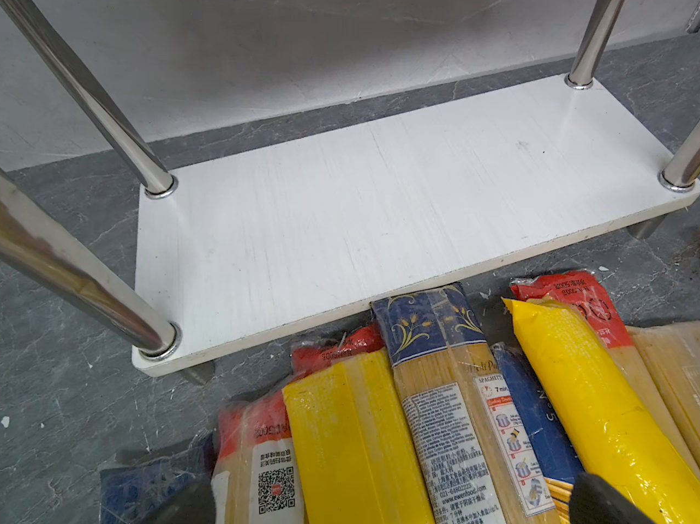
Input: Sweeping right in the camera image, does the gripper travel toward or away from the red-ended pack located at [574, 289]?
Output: toward
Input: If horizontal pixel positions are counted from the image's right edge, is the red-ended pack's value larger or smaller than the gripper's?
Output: smaller
